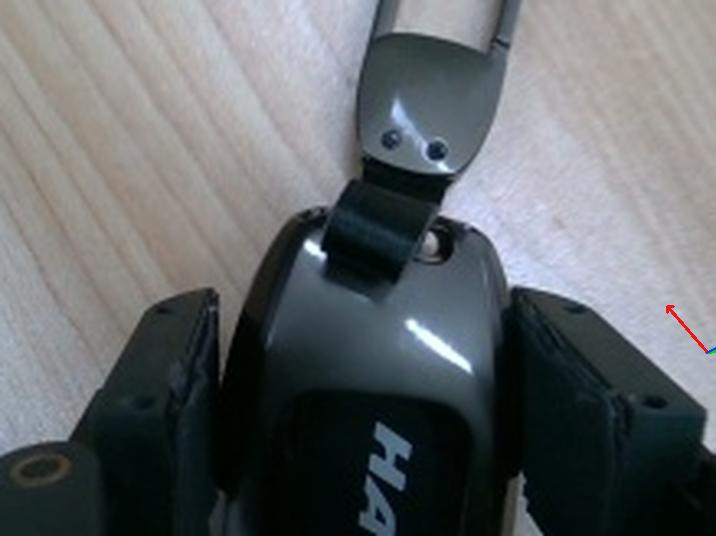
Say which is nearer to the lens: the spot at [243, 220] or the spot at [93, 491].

The spot at [93, 491].

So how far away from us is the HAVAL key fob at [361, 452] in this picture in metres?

0.079 meters.

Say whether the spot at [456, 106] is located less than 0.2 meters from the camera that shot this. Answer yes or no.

Yes.

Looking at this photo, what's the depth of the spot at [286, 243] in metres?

0.083 meters.

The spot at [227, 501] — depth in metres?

0.082 meters.

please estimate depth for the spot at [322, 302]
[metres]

0.080 meters.

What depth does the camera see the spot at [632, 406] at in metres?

0.069 meters.

